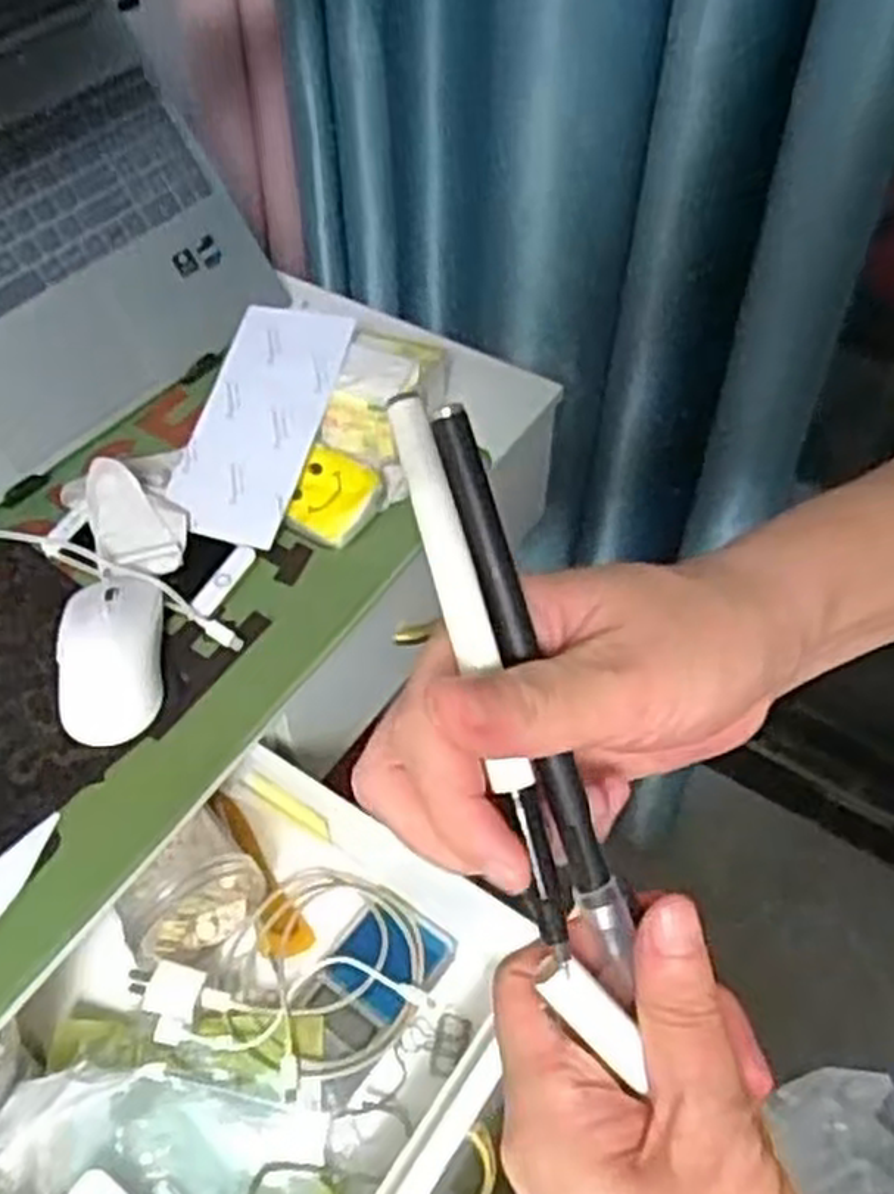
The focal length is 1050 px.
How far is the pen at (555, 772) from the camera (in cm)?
23.9
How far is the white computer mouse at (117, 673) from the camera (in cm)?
62.6
